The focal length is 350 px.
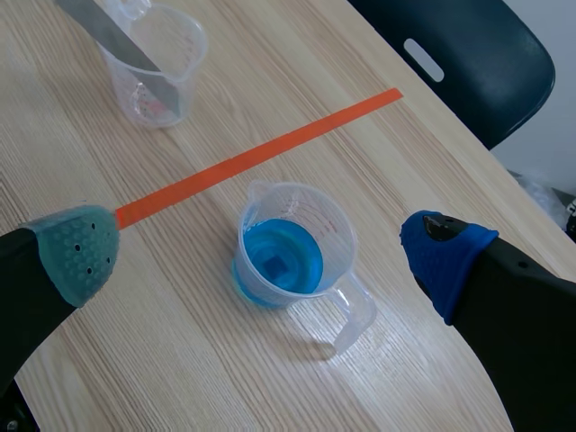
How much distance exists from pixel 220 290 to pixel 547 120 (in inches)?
59.08

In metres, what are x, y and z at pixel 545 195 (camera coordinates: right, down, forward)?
(1.173, -0.086, 1.618)

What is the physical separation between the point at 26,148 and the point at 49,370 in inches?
7.75

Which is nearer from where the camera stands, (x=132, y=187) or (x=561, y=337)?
(x=561, y=337)

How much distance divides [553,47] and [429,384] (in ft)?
4.049

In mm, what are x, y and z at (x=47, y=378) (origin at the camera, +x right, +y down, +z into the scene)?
(-179, 120, 253)

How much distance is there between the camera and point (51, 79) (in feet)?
1.166

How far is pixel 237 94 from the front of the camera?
0.423 metres

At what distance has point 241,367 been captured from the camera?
296 millimetres

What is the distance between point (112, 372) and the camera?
266 millimetres

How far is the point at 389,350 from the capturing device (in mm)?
345

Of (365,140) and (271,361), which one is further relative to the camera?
(365,140)

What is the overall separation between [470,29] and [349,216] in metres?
0.472

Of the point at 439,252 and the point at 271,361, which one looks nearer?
the point at 439,252

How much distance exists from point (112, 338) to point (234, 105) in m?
0.276

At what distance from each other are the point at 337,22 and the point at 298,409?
1.761ft

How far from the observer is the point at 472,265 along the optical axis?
86mm

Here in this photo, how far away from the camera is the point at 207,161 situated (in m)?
0.371

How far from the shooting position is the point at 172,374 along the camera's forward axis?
10.96 inches

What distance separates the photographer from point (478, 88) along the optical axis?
618 mm

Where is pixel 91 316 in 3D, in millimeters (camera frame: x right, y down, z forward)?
(-162, 82, 278)

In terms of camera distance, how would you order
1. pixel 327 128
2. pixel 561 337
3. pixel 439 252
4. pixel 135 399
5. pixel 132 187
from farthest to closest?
pixel 327 128, pixel 132 187, pixel 135 399, pixel 439 252, pixel 561 337

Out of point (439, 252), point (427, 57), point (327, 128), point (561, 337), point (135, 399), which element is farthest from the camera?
point (427, 57)
